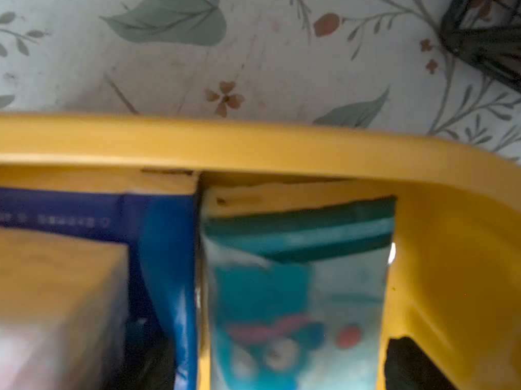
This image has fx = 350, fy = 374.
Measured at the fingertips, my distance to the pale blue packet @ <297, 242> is 1.4 in.
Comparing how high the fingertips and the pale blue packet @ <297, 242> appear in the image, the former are lower.
